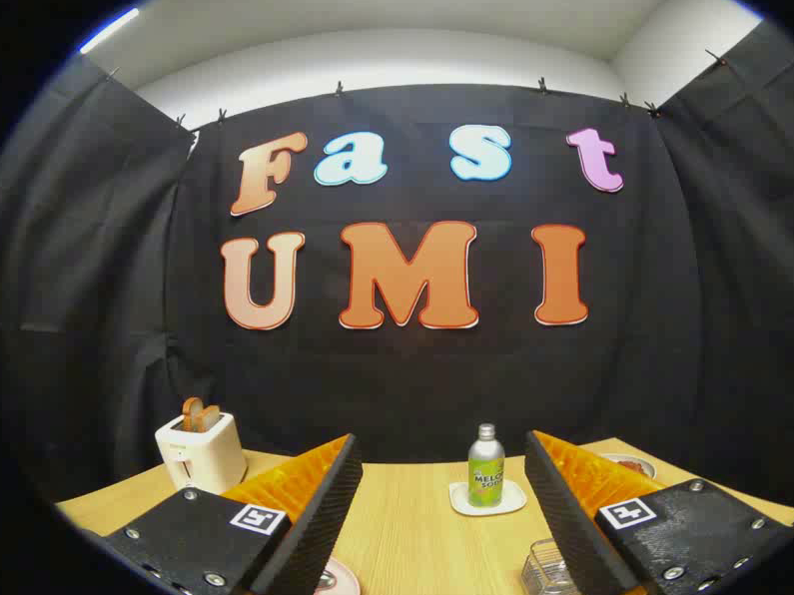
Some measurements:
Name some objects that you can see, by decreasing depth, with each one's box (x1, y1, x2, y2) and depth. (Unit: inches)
- purple letter: [566, 128, 623, 193]; 36.5 in
- blue letter: [449, 125, 511, 181]; 35.7 in
- orange letter: [231, 132, 308, 217]; 35.5 in
- blue letter: [314, 132, 388, 186]; 35.2 in
- orange letter: [531, 225, 588, 325]; 33.6 in
- orange letter: [340, 222, 478, 329]; 33.6 in
- orange letter: [221, 232, 305, 330]; 33.5 in
- white plate: [448, 479, 526, 516]; 19.8 in
- green bottle: [468, 423, 505, 507]; 18.5 in
- white toaster: [155, 412, 248, 494]; 15.8 in

